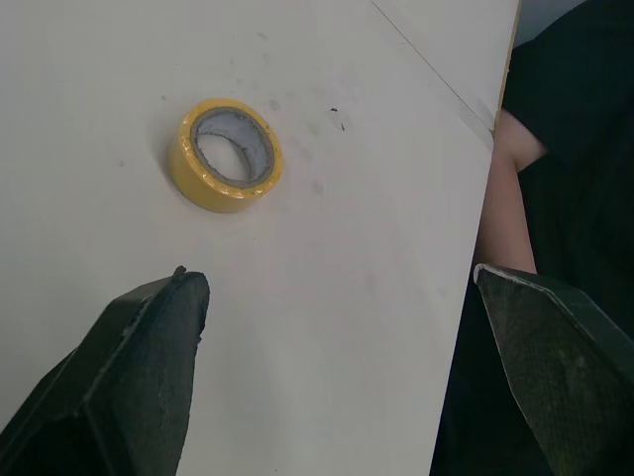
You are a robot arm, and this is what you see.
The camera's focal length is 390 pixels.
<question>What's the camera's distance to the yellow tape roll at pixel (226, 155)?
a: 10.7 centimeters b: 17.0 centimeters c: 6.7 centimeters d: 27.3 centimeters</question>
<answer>b</answer>
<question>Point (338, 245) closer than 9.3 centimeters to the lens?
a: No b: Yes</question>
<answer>a</answer>
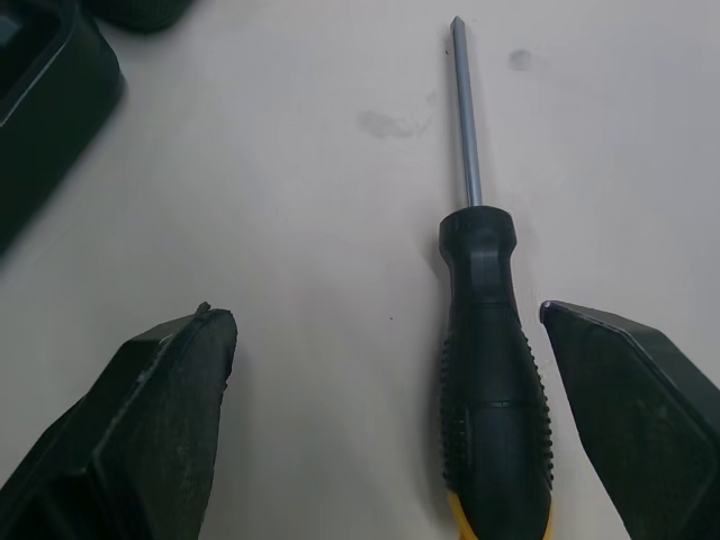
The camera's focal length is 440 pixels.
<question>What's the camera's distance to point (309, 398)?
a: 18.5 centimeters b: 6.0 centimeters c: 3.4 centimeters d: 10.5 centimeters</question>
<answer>d</answer>
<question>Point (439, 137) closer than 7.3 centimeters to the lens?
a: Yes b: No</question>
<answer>b</answer>
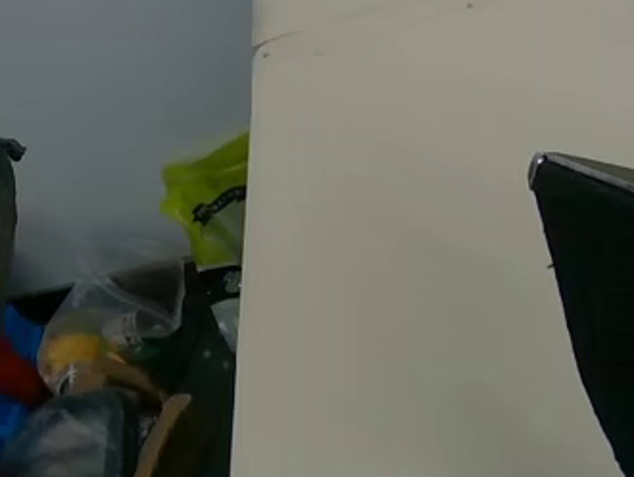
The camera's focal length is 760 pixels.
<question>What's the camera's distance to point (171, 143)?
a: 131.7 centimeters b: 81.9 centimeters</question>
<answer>b</answer>
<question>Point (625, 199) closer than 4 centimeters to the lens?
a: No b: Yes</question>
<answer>a</answer>
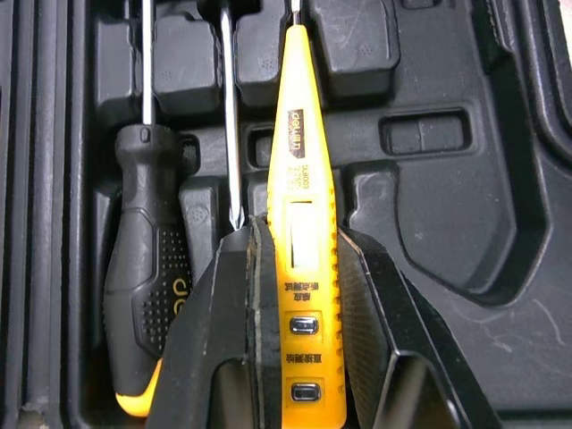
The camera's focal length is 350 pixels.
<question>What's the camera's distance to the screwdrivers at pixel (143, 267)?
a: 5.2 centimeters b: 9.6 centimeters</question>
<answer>b</answer>
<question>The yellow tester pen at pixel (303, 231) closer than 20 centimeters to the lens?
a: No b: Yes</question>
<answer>b</answer>
